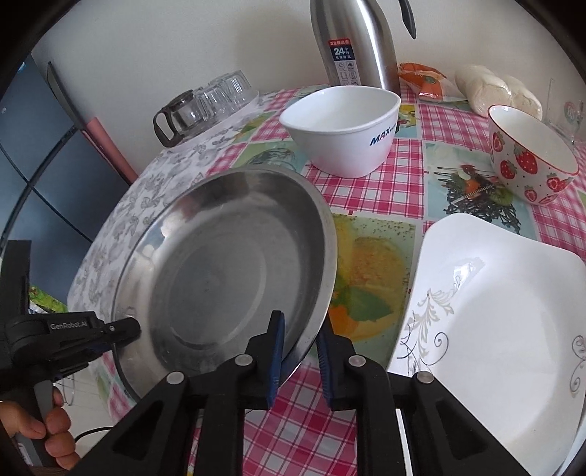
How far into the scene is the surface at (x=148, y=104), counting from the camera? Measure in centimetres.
59.9 centimetres.
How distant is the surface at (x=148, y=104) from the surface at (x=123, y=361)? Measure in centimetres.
96.0 centimetres.
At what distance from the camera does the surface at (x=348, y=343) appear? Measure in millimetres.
90 millimetres.
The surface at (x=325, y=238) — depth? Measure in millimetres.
134 millimetres.
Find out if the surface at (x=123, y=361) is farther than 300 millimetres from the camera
Nope.
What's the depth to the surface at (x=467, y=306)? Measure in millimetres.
109 millimetres.
